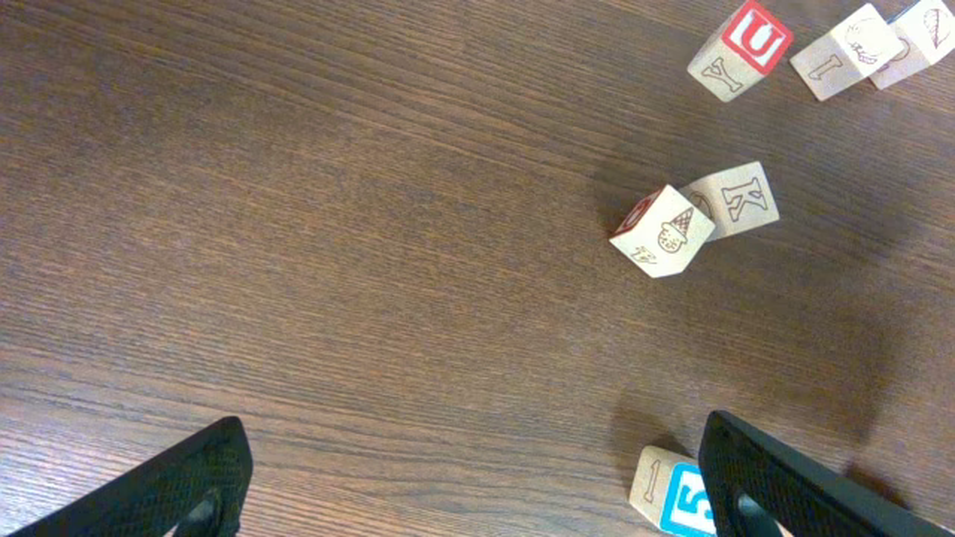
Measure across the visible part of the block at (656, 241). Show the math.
Real size ~ 3.8 cm
Edges: (637, 265), (689, 202)
Size in pixels = sqrt((689 - 637)**2 + (265 - 202)**2) = 82 px
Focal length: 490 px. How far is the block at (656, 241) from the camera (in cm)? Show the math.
Depth = focal length * real size / size in pixels = 490 * 3.8 / 82 = 22.7 cm
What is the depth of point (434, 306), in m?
0.235
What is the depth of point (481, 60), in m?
0.252
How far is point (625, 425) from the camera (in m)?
0.240
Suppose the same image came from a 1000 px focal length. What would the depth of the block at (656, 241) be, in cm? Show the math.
Depth = focal length * real size / size in pixels = 1000 * 3.8 / 82 = 46.3 cm
